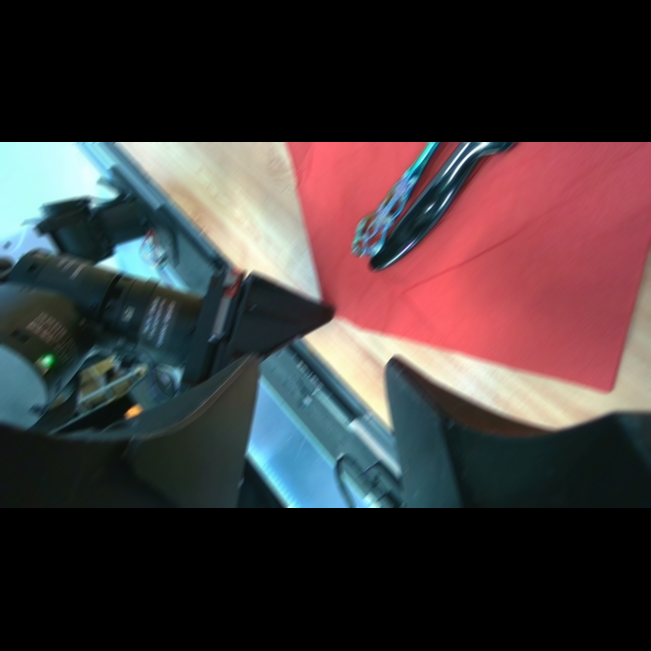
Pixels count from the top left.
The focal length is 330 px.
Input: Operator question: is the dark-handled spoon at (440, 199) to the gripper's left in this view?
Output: no
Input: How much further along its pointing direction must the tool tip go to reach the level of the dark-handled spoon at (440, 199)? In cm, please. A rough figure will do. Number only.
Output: 7
